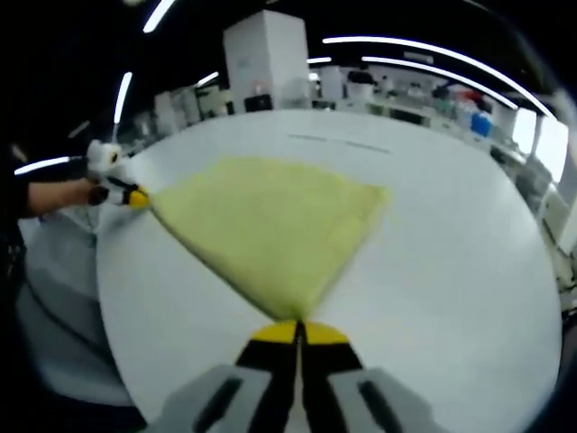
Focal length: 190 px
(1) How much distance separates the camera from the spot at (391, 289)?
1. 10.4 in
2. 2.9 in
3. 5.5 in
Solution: 3.
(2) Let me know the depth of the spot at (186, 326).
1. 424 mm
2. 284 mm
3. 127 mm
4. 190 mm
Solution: 3.
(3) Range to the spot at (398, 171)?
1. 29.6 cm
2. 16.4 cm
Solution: 1.
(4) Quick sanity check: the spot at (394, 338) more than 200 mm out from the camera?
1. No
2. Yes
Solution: 1.
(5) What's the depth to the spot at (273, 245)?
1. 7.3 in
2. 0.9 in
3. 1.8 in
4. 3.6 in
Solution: 1.
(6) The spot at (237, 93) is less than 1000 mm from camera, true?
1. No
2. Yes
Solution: 1.
